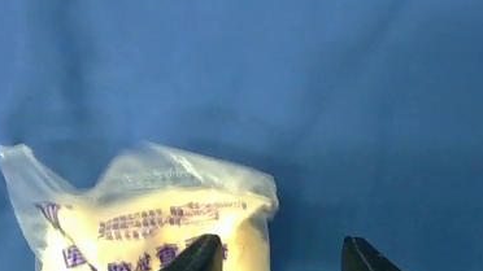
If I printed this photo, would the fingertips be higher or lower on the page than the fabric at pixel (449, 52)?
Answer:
lower
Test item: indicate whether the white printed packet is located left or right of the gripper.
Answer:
left
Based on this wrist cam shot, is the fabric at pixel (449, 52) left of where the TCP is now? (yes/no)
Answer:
no
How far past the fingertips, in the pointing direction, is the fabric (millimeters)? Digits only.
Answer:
60
